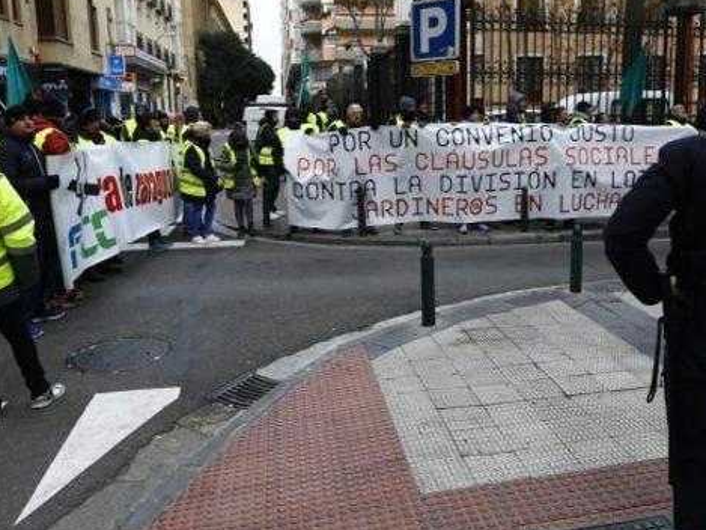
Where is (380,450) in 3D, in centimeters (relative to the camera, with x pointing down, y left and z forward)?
(102, -16, 407)

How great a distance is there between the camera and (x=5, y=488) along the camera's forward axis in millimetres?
4100

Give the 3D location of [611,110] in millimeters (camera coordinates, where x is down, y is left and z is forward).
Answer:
(-3039, -5110, 13870)

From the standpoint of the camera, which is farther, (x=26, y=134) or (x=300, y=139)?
(x=300, y=139)

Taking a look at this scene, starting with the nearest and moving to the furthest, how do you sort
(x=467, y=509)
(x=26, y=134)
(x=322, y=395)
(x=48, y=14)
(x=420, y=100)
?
1. (x=467, y=509)
2. (x=322, y=395)
3. (x=26, y=134)
4. (x=420, y=100)
5. (x=48, y=14)

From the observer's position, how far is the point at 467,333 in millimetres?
6060

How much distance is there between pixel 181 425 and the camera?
4.83 m

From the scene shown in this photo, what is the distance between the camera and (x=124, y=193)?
917cm

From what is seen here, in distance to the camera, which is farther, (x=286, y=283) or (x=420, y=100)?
(x=420, y=100)

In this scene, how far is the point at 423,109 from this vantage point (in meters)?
12.4

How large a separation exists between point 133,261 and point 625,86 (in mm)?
8584

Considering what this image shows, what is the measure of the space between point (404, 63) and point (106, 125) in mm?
5455

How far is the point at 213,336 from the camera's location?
6495 mm

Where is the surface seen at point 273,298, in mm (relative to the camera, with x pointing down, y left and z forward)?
(342, 800, 7614)

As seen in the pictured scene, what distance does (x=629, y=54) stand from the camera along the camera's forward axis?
1321 centimetres

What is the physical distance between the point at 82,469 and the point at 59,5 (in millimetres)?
28045

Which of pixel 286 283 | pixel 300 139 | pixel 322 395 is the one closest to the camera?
pixel 322 395

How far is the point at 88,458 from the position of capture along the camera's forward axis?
438 centimetres

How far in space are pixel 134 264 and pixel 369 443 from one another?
20.3 feet

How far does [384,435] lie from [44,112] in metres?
5.19

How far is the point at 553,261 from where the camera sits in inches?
356

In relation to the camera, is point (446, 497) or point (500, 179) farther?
point (500, 179)

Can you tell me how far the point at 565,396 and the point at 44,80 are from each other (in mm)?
26803
